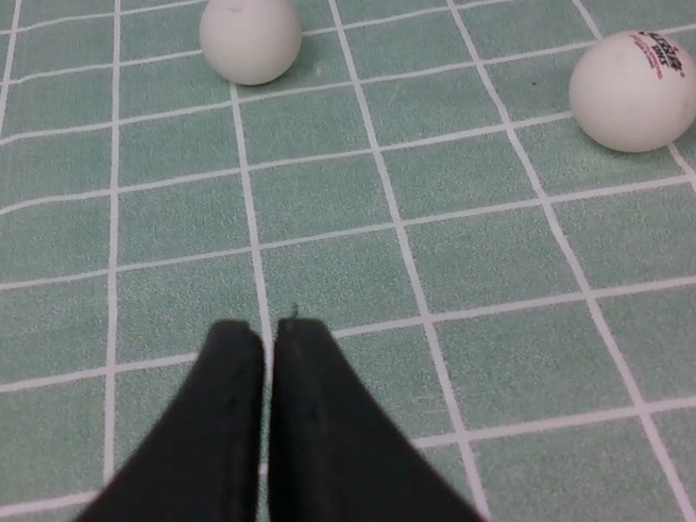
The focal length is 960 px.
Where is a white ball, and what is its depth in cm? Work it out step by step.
Location: (635, 93)
Edges: (635, 31), (635, 152)
Size in the image = 152 − 31 = 121 px
Physical size ≈ 4.0 cm
Distance from the camera = focal length × physical size / size in the image = 960 × 4.0 / 121 = 31.7 cm
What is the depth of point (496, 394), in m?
0.263
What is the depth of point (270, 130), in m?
0.360
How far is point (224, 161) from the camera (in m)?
0.351
